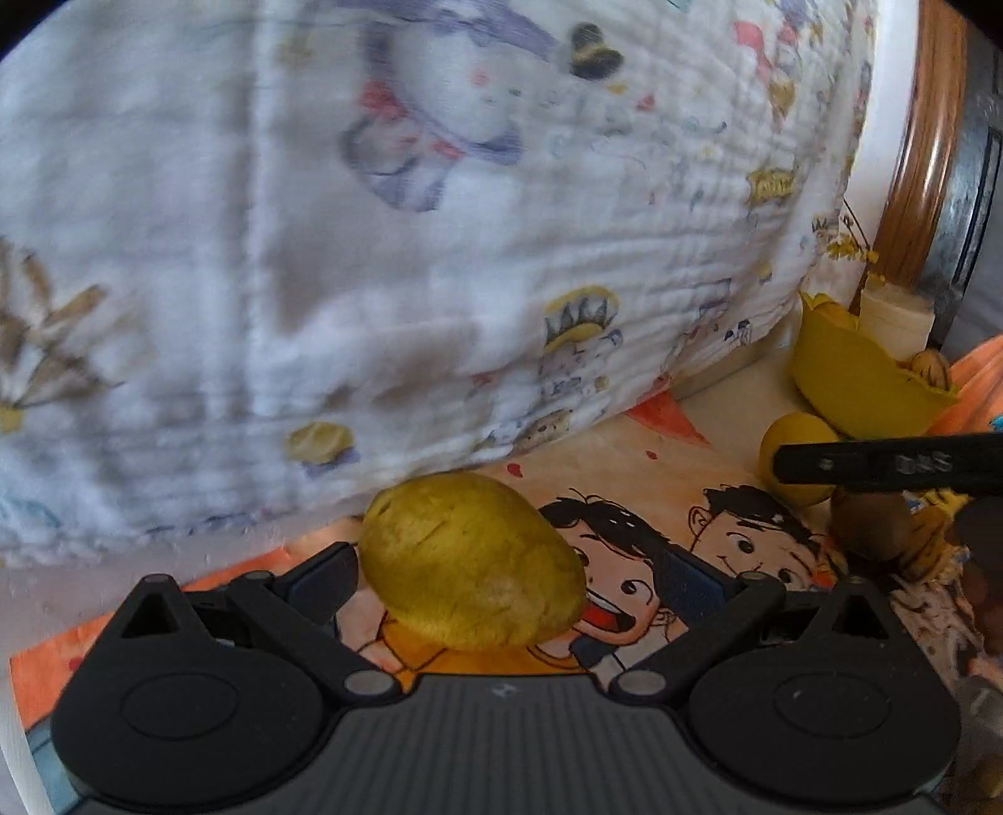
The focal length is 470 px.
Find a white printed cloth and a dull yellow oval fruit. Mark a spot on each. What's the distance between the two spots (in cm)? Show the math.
White printed cloth: at (376, 251), depth: about 7.6 cm
Dull yellow oval fruit: at (472, 557), depth: about 11.6 cm
Gap across the image: about 6.6 cm
Depth gap = 11.6 - 7.6 = 4.0 cm
Straight-line distance = sqrt(gap across the image^2 + depth gap^2) = sqrt(6.6^2 + 4.0^2) = 7.7 cm
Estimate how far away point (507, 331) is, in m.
0.11
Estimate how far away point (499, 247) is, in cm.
9.4
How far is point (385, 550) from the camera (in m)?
0.12
